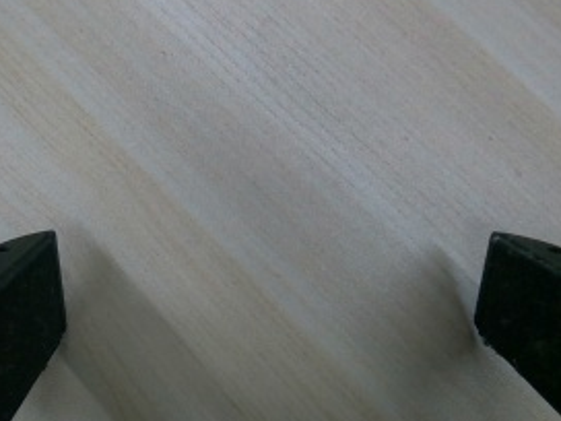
Question: How far away does the point at (555, 380) sit from the point where this was shot (cm)? A rough figure will do. Spell it out.
Answer: seven centimetres

Question: From the viewpoint of this shot, is the point at (440, 405) under 5 centimetres away? Answer yes or no.
Answer: no

Question: What's the depth to the point at (166, 292) (cm)? A rough figure will do. Spell it out.
Answer: ten centimetres

Question: Please tell me the depth of the point at (141, 374) as seen from the camera. Use cm. A rough figure will do. Spell it out.
Answer: ten centimetres

Question: What's the distance to the point at (460, 170) from the camera position (cm)? A rough figure will do. Spell it out.
Answer: eleven centimetres

